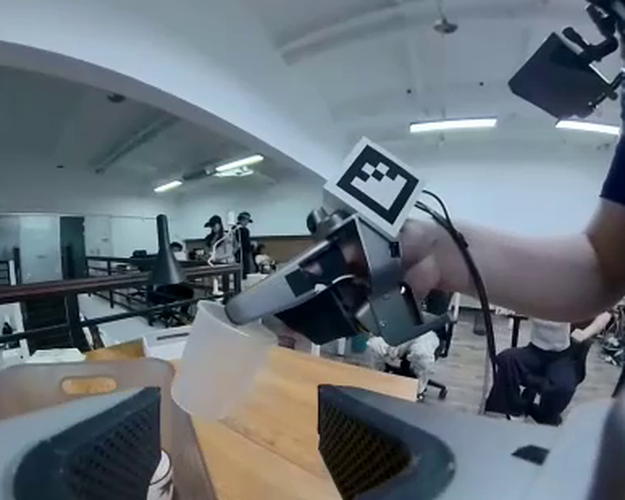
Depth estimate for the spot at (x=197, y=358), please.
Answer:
That's 16.2 centimeters.
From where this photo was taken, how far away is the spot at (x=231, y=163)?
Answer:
462.5 centimeters from the camera.
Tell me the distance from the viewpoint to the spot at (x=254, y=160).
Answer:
Its depth is about 457.7 centimeters.
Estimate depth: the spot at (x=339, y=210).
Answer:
It's 19.7 centimeters away.
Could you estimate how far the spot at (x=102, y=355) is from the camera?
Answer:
About 59.0 centimeters.
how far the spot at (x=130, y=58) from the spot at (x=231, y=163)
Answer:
Looks like 378.1 centimeters.
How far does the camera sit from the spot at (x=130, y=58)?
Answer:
About 94.7 centimeters.
